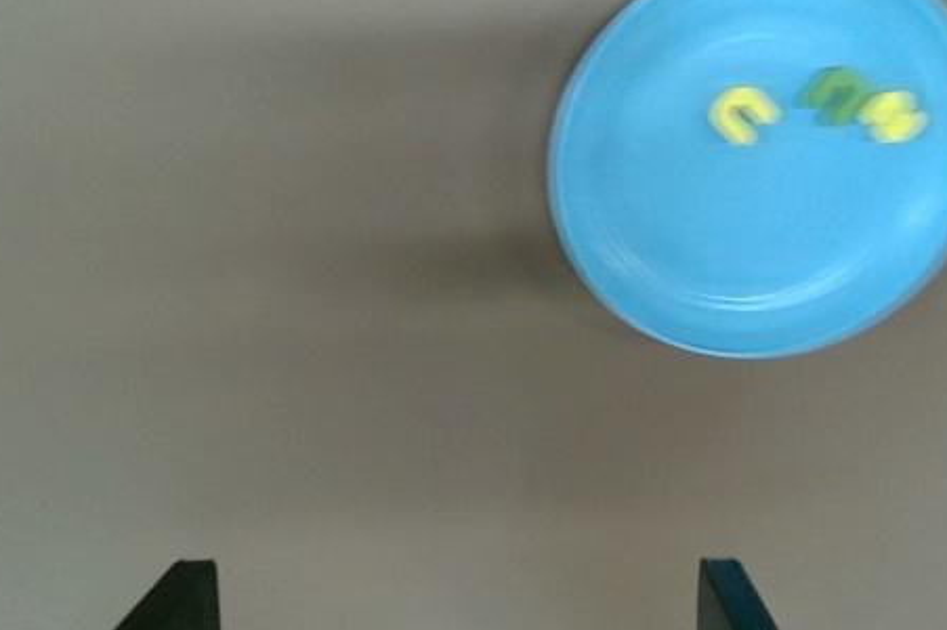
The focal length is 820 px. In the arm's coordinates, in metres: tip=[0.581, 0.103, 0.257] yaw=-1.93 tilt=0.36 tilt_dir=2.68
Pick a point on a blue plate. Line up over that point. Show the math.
Blue plate: pixel (769, 160)
Going straight down, the gripper lands at: (510, 167)
Gap right in the image ≈ 0.125 m
Gap up in the image ≈ 0.004 m
Image right, in the arm's axes = (cos(yaw), sin(yaw)) = (cos(-1.93), sin(-1.93)) = (-0.352, -0.936)
Image up, in the arm's axes = (-sin(yaw), cos(yaw)) = (0.936, -0.352)
Move = gap right · image right + gap up · image up = 0.125 · (-0.352, -0.936) + 0.004 · (0.936, -0.352) = (-0.040, -0.118) m
Target = tip + move = (0.581, 0.103) + (-0.040, -0.118) = (0.541, -0.015) m
Distance to move = √((-0.040)² + (-0.118)²) = 0.125 m
Lined up to begin with (within 0.02 m)? 0.125 ≥ 0.02, so no
